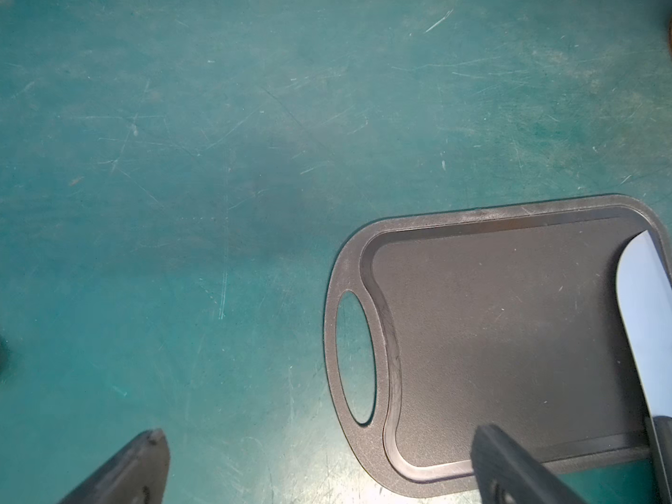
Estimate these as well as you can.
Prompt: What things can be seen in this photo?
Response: A cutting board, a knife and the tips of a gripper are in view on a green surface.

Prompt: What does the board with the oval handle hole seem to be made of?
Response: Dark plastic

Prompt: is the gripper right of the knife near (x=659, y=338)
Response: No

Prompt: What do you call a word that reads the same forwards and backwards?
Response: A palindrome

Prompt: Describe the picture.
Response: A knife with a pale blade lies at the right side of a dark cutting board on a scratched green surface, with two dark gripper tips at the bottom edge.

Prompt: Estimate how much forward motion is left before the fingertips draw even with the knife near (x=659, y=338). Reply in plain English.
Response: It's 14.3 cm.

